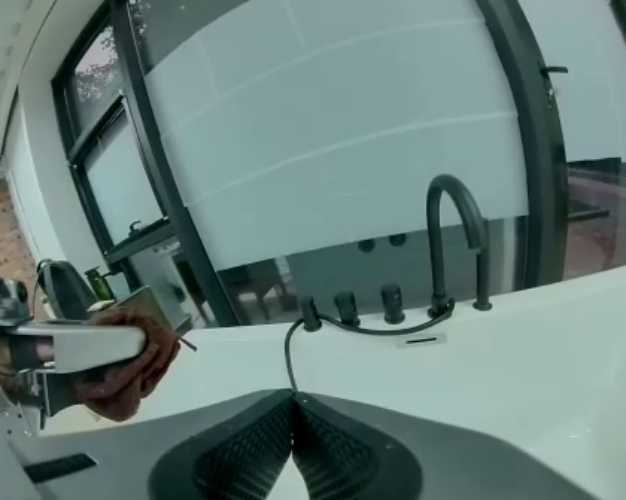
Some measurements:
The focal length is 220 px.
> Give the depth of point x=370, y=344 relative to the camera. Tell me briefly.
By my estimate, point x=370, y=344 is 17.6in from the camera.
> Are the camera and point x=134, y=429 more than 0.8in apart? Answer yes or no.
yes
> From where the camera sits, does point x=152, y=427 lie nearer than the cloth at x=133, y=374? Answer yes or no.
yes
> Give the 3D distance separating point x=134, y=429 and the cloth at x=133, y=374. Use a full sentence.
The actual distance between point x=134, y=429 and the cloth at x=133, y=374 is close to 4.6in.
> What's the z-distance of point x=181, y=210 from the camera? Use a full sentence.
From where the picture was taken, point x=181, y=210 is about 41.4in away.
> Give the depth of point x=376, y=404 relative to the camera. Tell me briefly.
From the viewpoint of this photo, point x=376, y=404 is 17.8in away.
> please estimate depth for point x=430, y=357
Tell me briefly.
Point x=430, y=357 is at a depth of 16.2in.
